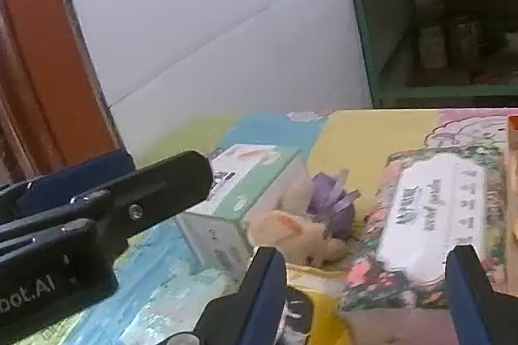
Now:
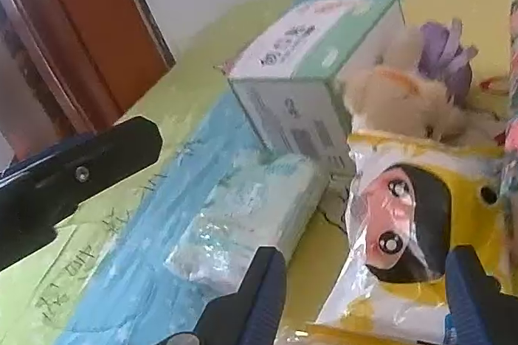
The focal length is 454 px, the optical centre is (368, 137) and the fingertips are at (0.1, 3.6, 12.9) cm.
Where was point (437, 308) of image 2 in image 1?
out of view
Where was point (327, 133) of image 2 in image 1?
[239, 255]
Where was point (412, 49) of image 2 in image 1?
[303, 195]
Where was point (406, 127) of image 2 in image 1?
[290, 258]
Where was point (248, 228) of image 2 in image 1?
[178, 320]
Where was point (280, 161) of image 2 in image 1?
[204, 273]
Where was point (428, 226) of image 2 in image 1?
[295, 328]
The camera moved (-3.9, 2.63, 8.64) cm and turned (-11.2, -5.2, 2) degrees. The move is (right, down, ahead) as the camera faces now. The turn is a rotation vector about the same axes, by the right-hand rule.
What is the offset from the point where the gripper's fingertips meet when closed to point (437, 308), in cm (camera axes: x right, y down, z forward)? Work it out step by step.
In image 1: out of view, so can't triangulate
Depth by eye ~ 15.1 cm
Right of the camera ~ 2.4 cm
Down from the camera ~ 6.0 cm
From the fingertips = (right, down, depth) - fingertips = (2.4, 6.0, 15.1) - (0.1, 3.6, 12.9) = (2.3, 2.4, 2.2) cm
Is that point where the fingertips would close? no
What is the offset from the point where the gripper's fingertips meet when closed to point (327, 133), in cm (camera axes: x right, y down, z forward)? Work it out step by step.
In image 1: (239, 255)
Lens distortion: too large to triangulate
Depth by eye ~ 22.9 cm
Right of the camera = (x - centre x) * depth / focal length = (327 - 368) * 22.9 / 454 = -2.1 cm
Down from the camera = (y - centre y) * depth / focal length = (133 - 137) * 22.9 / 454 = -0.2 cm
From the fingertips = (right, down, depth) - fingertips = (-2.1, -0.2, 22.9) - (0.1, 3.6, 12.9) = (-2.2, -3.8, 10.0) cm
Is that point where the fingertips would close? no
